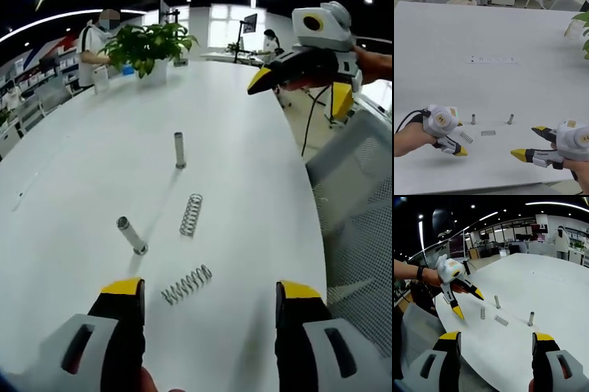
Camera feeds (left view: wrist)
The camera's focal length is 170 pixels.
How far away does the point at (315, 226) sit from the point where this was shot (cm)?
18.9 cm
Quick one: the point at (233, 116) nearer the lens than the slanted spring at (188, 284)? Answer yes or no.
no
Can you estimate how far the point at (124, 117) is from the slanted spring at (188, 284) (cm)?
44.1 cm
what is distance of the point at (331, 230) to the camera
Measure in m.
0.228 m
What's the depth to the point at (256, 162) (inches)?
10.7 in
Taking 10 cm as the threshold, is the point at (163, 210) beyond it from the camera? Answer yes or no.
yes
